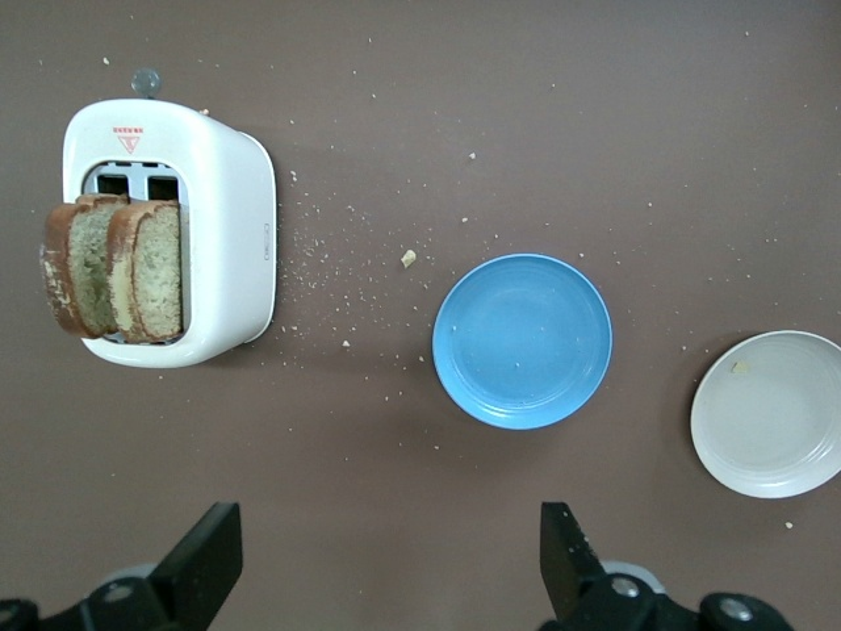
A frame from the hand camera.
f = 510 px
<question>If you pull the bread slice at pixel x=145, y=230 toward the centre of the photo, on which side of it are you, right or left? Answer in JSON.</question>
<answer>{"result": "right"}</answer>
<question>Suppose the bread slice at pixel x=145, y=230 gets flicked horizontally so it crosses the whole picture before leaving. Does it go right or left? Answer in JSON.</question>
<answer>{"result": "right"}</answer>
